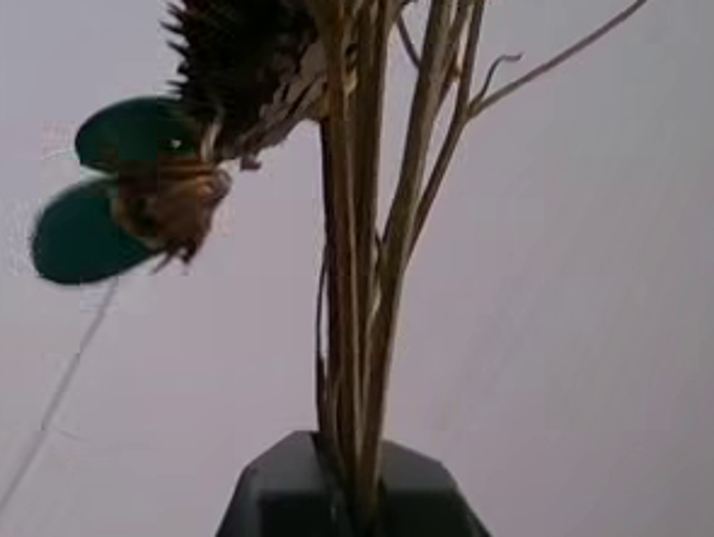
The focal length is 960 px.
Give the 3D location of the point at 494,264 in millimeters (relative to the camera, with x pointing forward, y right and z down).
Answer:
(842, 116, 0)

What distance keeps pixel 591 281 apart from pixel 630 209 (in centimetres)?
7.4

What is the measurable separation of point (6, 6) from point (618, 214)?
0.60 metres

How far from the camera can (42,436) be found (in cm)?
59.4

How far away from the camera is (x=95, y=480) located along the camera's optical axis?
0.64 m

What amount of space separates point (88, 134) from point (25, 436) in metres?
0.52

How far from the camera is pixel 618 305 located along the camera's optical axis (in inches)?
38.57

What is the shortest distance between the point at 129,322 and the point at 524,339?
41.8 centimetres

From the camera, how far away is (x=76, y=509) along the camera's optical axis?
62.8 cm

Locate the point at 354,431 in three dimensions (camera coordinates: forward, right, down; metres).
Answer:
(0.081, 0.000, 0.014)

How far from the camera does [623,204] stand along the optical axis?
922 mm

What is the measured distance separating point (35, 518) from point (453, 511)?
594 millimetres

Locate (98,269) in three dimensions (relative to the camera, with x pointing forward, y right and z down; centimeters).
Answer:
(10.8, -3.0, 0.0)

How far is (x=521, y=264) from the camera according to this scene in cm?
86.5

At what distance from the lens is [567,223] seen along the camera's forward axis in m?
0.88

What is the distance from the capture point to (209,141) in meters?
0.10

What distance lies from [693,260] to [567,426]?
0.21 m

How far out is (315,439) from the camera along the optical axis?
0.290 feet
